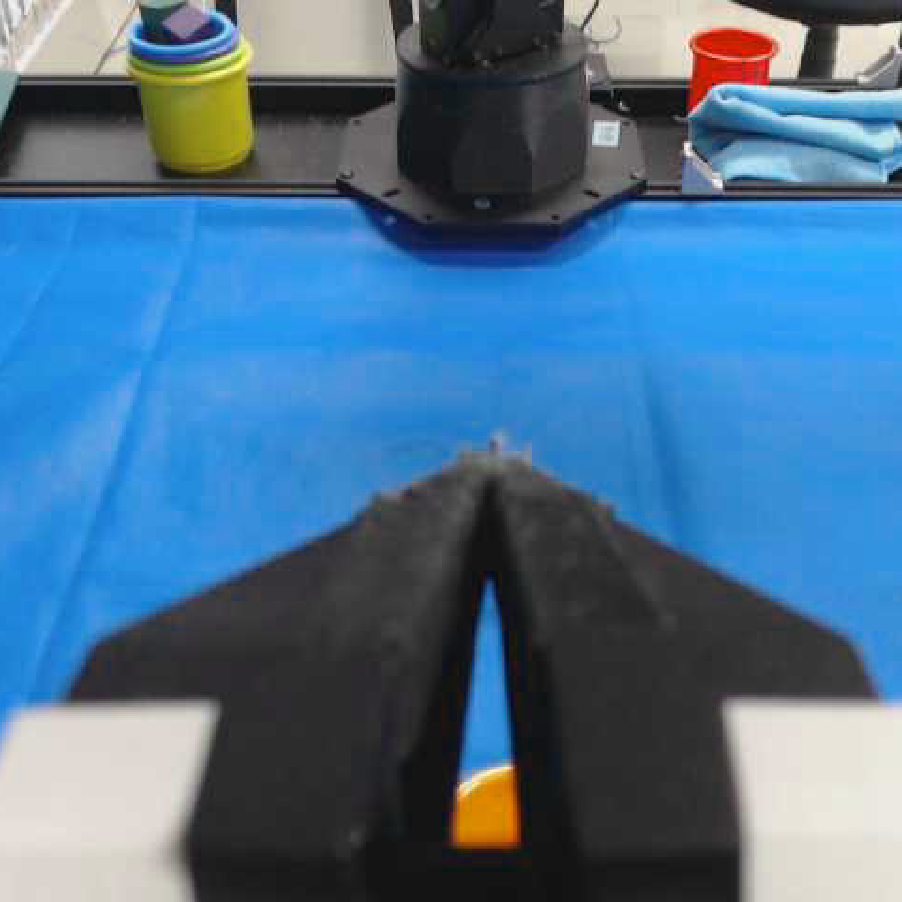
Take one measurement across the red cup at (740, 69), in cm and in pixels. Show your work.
True span: about 6.0 cm
Endpoints: (692, 69), (771, 69)
Apparent span = 771 - 692 = 79 px
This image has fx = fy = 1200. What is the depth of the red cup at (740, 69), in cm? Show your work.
Depth = focal length * true span / apparent span = 1200 * 6.0 / 79 = 91.1 cm
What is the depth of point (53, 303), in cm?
71.1
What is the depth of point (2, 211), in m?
0.800
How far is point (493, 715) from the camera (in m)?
0.466
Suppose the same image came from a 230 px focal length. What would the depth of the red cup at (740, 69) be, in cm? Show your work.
Depth = focal length * true span / apparent span = 230 * 6.0 / 79 = 17.5 cm
